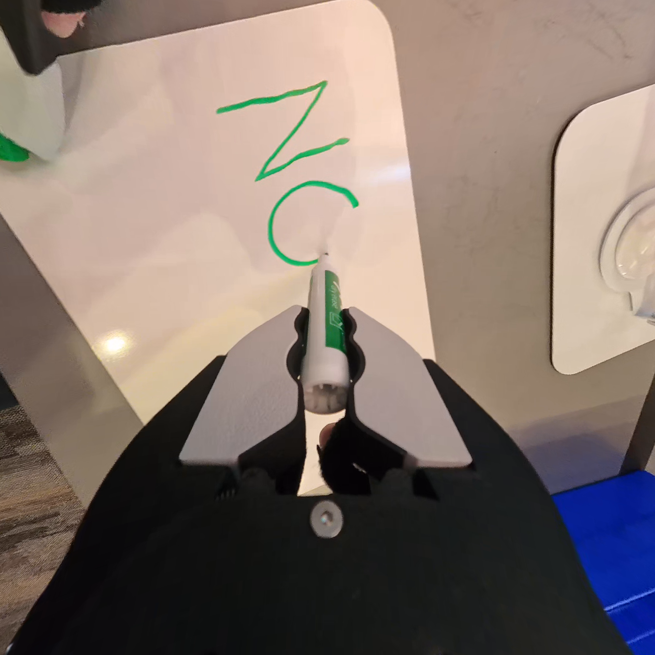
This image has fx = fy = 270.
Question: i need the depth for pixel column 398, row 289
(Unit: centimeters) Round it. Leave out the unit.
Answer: 21

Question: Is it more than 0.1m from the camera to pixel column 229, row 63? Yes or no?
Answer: Yes.

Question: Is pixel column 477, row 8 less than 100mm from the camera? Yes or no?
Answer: No.

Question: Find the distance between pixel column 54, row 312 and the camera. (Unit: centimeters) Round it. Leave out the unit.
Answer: 16

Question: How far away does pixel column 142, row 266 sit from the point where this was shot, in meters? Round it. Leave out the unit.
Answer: 0.17

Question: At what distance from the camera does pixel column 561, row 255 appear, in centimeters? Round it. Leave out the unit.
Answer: 23

